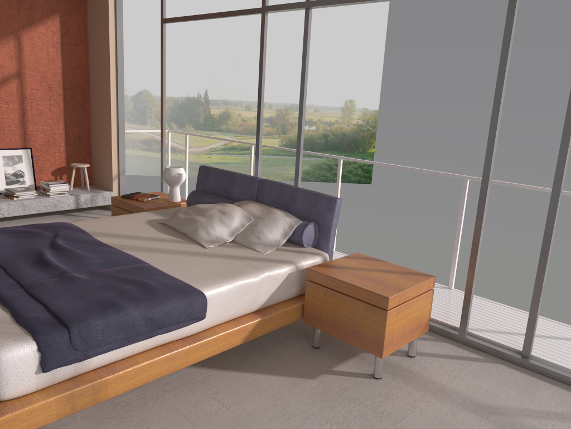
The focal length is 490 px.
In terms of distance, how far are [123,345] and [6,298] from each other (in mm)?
625

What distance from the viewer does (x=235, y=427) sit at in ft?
8.24

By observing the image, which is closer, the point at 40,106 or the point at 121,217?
the point at 121,217

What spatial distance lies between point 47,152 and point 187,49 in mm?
17099

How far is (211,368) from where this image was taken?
3032mm

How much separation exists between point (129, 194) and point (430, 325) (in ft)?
10.3

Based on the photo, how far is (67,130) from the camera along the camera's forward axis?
21.8ft

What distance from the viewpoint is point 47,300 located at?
244cm

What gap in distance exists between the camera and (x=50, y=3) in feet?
20.3

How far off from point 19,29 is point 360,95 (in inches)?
756

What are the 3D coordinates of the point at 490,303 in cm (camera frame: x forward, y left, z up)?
(412, -171, -74)

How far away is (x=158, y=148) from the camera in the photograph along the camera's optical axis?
2311 centimetres

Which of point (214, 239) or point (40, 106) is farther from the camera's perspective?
point (40, 106)

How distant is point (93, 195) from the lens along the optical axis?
21.3ft

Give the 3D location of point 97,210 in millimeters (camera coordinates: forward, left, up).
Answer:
(6694, 2540, 49)

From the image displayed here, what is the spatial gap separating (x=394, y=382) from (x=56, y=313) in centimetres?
194

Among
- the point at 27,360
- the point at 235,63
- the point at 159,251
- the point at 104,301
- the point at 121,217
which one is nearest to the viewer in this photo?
the point at 27,360

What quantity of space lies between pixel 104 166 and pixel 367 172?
1903cm

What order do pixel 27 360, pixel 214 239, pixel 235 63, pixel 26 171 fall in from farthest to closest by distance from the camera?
pixel 235 63 > pixel 26 171 > pixel 214 239 > pixel 27 360

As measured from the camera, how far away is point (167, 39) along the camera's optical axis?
2203cm

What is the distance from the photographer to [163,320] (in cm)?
253

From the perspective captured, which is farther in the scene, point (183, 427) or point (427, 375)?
point (427, 375)

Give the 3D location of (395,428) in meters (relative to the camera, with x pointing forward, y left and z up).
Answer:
(2.57, -0.57, -1.11)
